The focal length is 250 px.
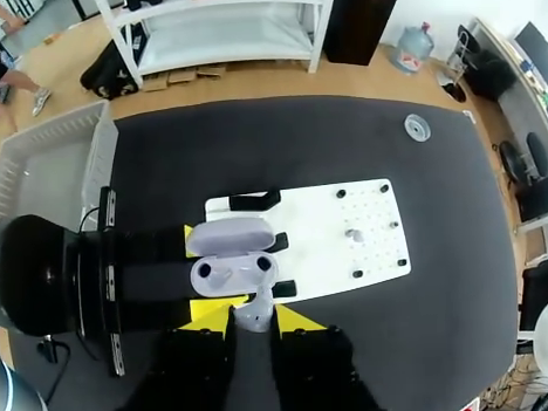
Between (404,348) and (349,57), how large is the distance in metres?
1.751

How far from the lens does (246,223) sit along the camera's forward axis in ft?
0.432

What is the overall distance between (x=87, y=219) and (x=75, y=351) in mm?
230

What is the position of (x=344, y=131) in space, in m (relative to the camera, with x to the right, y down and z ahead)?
(0.126, -0.132, 0.416)

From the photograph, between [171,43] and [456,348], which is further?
[171,43]

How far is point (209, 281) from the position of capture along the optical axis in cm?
13.1

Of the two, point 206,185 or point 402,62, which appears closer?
point 206,185

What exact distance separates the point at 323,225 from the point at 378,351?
0.704 ft

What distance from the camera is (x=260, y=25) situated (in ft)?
4.563

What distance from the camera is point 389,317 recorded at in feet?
1.044

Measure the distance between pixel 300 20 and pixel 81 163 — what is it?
1.747 meters

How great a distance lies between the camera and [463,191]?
0.405 m

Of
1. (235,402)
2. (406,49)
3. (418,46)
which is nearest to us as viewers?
(235,402)

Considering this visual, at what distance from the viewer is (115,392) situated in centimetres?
23.8

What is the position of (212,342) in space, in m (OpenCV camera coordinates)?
(-0.023, 0.052, 0.082)

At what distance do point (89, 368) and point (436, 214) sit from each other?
648 millimetres

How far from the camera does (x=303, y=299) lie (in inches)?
12.46

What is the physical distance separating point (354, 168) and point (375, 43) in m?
1.504

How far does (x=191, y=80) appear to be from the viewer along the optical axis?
132.6 cm

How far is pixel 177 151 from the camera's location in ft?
1.244

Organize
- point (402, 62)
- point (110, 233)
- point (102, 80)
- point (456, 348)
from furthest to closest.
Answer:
1. point (402, 62)
2. point (102, 80)
3. point (456, 348)
4. point (110, 233)

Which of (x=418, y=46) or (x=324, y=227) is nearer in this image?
(x=324, y=227)

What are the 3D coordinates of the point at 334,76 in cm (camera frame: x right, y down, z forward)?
(40.7, -85.9, 145.7)
